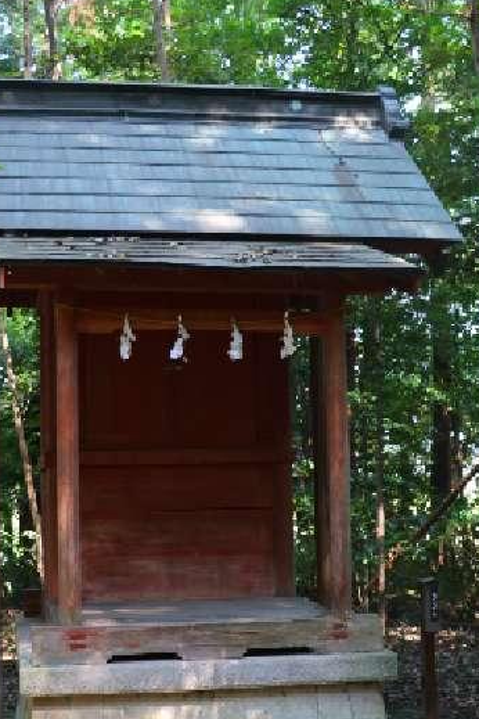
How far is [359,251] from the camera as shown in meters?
7.30

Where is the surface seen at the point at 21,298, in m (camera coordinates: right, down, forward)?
(-1.82, -0.51, 9.18)

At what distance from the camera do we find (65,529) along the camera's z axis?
688 cm

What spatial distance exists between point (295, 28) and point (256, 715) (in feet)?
31.8

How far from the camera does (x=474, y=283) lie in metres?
14.1

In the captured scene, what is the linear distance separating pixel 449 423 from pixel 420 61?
4822 mm

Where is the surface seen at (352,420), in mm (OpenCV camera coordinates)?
(1394, 757, 13692)

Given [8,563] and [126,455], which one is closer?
[126,455]

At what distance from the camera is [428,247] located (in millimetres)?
7892

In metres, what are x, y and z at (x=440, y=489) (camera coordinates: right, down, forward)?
(2.77, 1.80, 15.24)

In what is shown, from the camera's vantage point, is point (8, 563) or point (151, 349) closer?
point (151, 349)

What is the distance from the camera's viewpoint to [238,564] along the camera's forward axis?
855cm

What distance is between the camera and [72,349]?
690 cm

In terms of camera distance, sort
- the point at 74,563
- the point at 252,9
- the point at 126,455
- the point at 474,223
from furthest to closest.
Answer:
the point at 252,9
the point at 474,223
the point at 126,455
the point at 74,563

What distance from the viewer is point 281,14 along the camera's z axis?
553 inches

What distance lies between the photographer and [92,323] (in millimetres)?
6957

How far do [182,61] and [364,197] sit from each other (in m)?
9.41

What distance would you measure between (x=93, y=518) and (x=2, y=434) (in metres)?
6.15

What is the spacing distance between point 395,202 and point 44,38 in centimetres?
1388

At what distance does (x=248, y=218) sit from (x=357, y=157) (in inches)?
56.2

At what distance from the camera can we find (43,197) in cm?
760

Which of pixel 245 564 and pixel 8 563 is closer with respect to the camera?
pixel 245 564

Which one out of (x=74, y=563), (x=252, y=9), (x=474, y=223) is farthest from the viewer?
(x=252, y=9)
